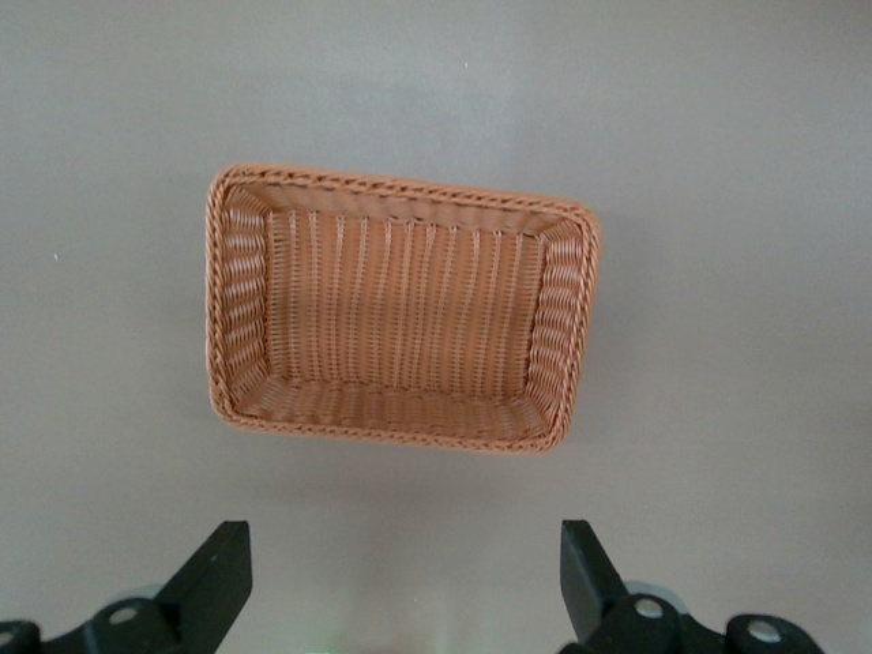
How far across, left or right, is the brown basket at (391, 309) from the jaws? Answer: Roughly 3.9 centimeters to the left for the brown basket at (391, 309).
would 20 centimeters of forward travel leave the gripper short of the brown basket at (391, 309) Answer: yes
